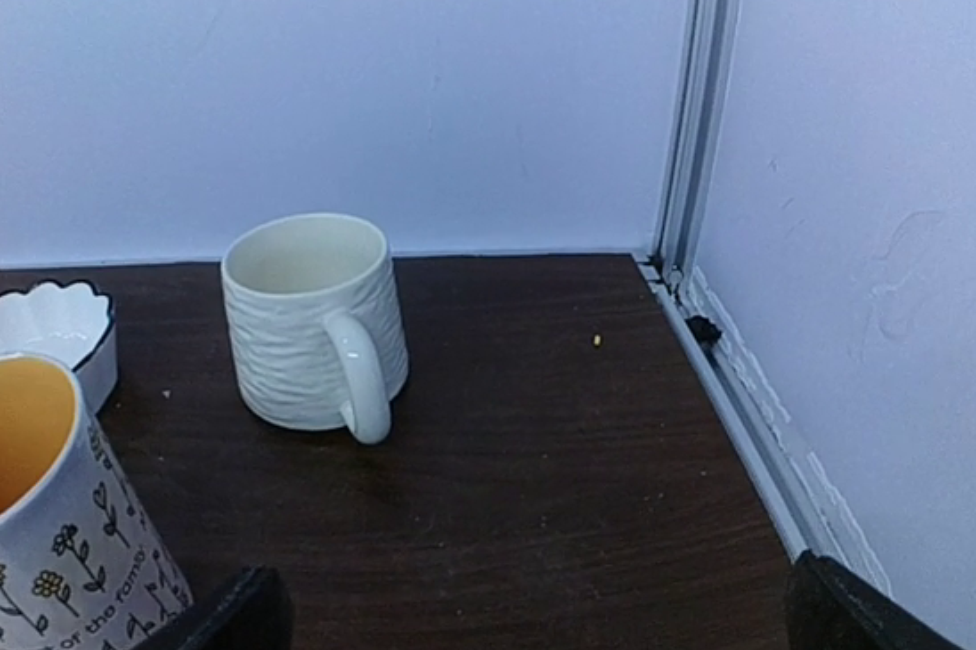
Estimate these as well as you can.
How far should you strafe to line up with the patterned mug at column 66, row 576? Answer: 136 millimeters left
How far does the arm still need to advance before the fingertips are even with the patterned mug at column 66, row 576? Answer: 18 millimeters
